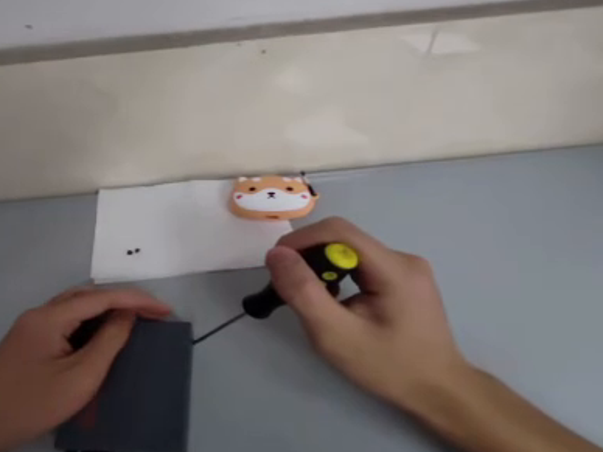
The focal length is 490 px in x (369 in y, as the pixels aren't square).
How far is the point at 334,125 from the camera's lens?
16.48 inches

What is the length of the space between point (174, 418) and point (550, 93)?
0.432 meters

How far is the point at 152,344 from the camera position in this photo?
312 mm

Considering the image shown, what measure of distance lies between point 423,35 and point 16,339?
0.383 m

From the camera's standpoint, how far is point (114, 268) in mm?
371

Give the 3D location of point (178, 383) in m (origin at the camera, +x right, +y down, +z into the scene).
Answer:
(-0.080, 0.130, 0.315)

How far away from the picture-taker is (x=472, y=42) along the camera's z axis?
37.8 cm

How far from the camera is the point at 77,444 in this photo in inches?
10.78

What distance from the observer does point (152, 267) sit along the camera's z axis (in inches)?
14.80

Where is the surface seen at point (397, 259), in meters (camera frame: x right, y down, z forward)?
(0.041, 0.020, 0.250)

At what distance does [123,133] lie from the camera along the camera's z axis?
0.372 m

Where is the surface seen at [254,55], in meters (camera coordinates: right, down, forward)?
(-0.033, -0.161, 0.333)

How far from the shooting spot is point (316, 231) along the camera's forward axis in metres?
0.248

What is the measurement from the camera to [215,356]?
331 mm
